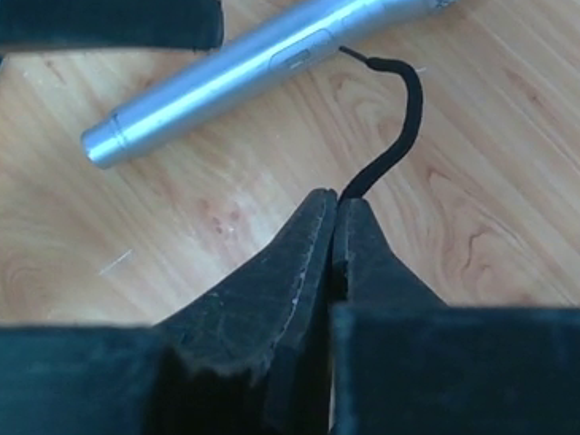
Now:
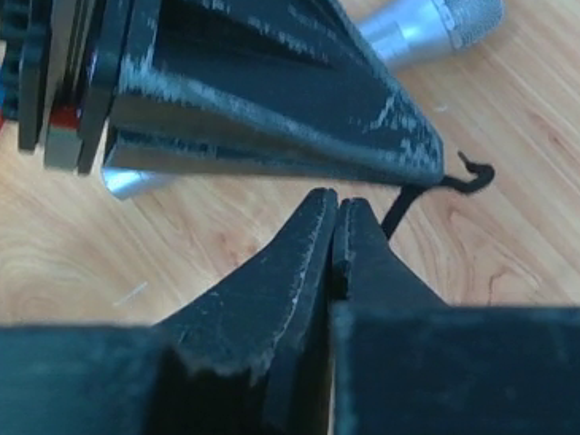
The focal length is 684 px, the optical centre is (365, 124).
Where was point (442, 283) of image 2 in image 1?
[422, 243]
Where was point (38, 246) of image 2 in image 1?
[25, 217]
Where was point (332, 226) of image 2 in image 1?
on the gripper
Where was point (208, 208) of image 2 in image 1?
[190, 175]
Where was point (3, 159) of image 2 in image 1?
out of view
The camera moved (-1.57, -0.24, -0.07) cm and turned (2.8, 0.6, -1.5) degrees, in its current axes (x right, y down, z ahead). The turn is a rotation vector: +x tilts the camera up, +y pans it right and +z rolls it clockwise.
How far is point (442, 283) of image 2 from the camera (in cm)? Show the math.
Same point in image 1: (422, 243)
Lens distortion: small
Corrected for the turn = (422, 243) rotated by (-2.8, -0.6, 1.5) degrees = (412, 279)
Parallax in x = 412 - 442 = -30 px
Pixels from centre = 412 - 365 = 47 px
Depth = (focal length * move right - pixels from centre * move ahead) / parallax = (684 * (-1.57) - 47 * (-0.07)) / (-30) = (-1073.88 - (-3.29)) / (-30) = -1070.59 / (-30) = 35.7 cm
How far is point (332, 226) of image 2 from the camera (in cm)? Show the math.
Same point in image 1: it moves with the camera, so can't triangulate
Estimated depth ≈ 12.3 cm
